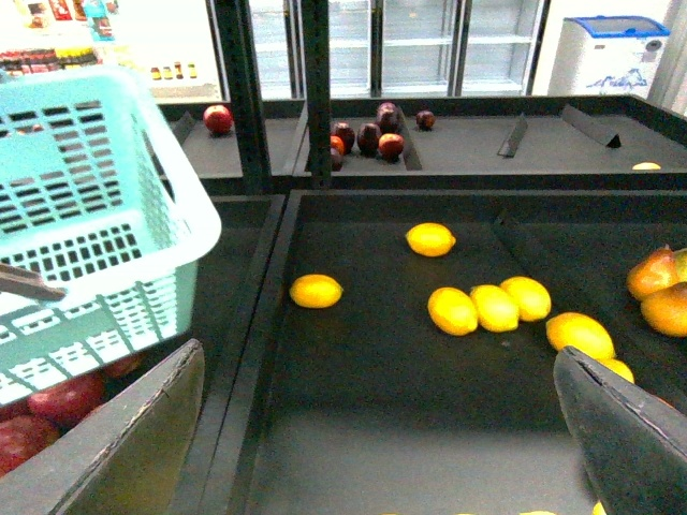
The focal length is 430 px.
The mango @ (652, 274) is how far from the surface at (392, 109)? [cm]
Around 92.5 cm.
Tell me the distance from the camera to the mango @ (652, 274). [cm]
Around 69.0 cm.
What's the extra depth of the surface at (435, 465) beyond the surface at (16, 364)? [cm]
Around 14.2 cm.
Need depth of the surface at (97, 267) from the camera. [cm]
Around 52.9 cm.
